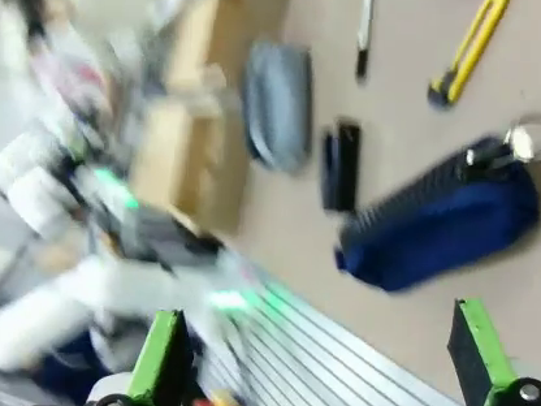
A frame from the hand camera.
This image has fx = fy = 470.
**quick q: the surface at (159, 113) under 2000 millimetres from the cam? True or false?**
True.

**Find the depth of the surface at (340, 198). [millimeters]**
575 millimetres.

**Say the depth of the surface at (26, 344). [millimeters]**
854 millimetres.

